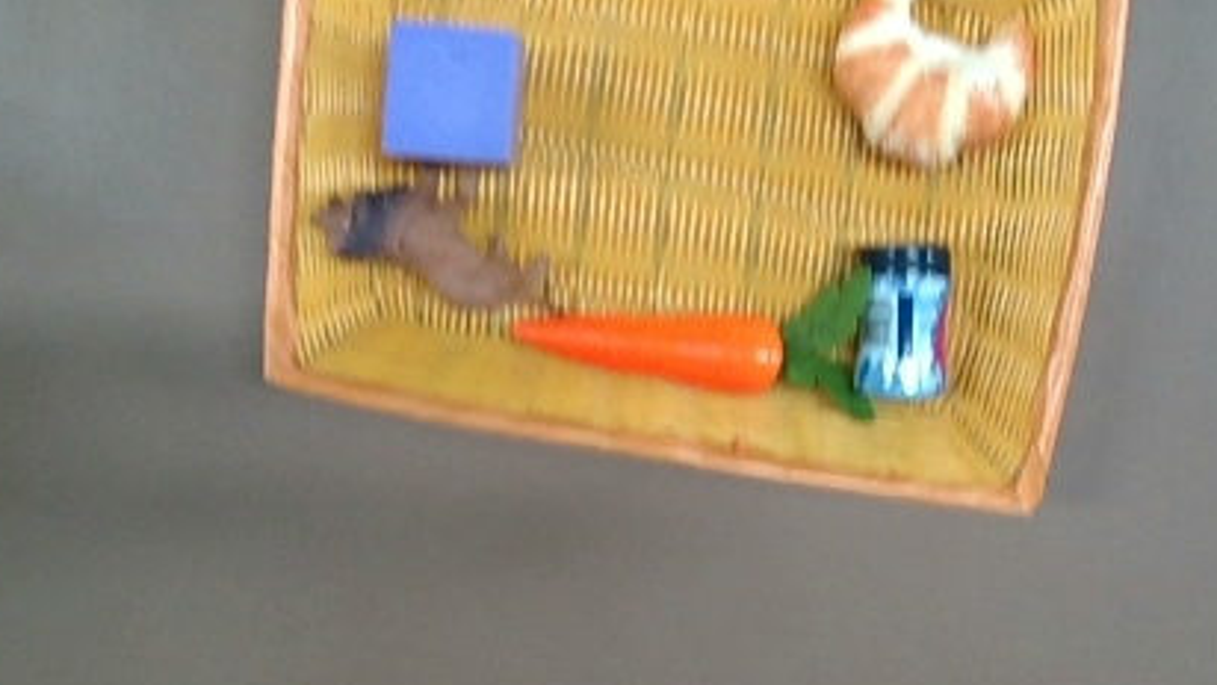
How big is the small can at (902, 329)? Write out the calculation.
Physical size: about 7.7 cm
Endpoints: (900, 400), (905, 247)
Apparent size = sqrt((905 - 900)^2 + (400 - 247)^2) = 153 px
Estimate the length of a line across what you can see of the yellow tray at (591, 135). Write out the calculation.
Physical size: about 39.4 cm
Endpoints: (283, 81), (1097, 225)
Apparent size = sqrt((1097 - 283)^2 + (225 - 81)^2) = 827 px
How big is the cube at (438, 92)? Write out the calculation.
Physical size: about 6.3 cm
Endpoints: (385, 88), (520, 100)
Apparent size = sqrt((520 - 385)^2 + (100 - 88)^2) = 136 px
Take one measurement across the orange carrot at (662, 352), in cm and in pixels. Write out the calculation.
Physical size: about 12.7 cm
Endpoints: (541, 349), (783, 355)
Apparent size = sqrt((783 - 541)^2 + (355 - 349)^2) = 242 px
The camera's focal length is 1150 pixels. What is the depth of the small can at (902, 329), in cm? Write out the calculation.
Depth = focal length * physical size / apparent size = 1150 * 7.7 / 153 = 57.9 cm
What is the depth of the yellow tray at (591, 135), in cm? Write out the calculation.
Depth = focal length * physical size / apparent size = 1150 * 39.4 / 827 = 54.8 cm
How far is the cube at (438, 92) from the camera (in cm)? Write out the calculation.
Depth = focal length * physical size / apparent size = 1150 * 6.3 / 136 = 53.3 cm
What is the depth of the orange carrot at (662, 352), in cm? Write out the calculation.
Depth = focal length * physical size / apparent size = 1150 * 12.7 / 242 = 60.4 cm
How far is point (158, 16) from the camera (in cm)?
59.4
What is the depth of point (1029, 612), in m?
0.650
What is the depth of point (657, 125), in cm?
60.5
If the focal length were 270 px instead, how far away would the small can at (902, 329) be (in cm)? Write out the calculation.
Depth = focal length * physical size / apparent size = 270 * 7.7 / 153 = 13.6 cm
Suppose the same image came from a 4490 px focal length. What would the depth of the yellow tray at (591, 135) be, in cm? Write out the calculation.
Depth = focal length * physical size / apparent size = 4490 * 39.4 / 827 = 213.9 cm
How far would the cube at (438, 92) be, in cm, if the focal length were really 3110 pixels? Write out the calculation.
Depth = focal length * physical size / apparent size = 3110 * 6.3 / 136 = 144.1 cm
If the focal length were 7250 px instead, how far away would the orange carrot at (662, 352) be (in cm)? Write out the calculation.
Depth = focal length * physical size / apparent size = 7250 * 12.7 / 242 = 380.5 cm
